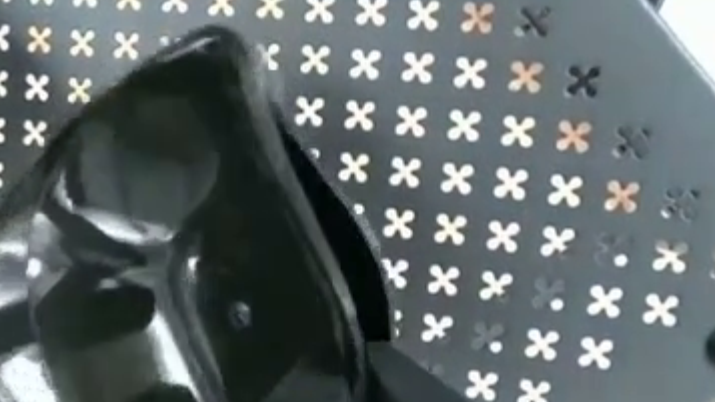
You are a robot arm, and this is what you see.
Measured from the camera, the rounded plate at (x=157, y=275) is 11.7 cm away.
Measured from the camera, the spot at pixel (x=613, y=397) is 14.3 cm away.
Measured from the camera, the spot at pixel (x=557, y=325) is 14.3 cm away.
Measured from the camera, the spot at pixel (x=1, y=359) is 12.6 cm away.
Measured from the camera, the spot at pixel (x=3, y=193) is 15.6 cm away.
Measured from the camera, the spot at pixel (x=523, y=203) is 14.3 cm away.
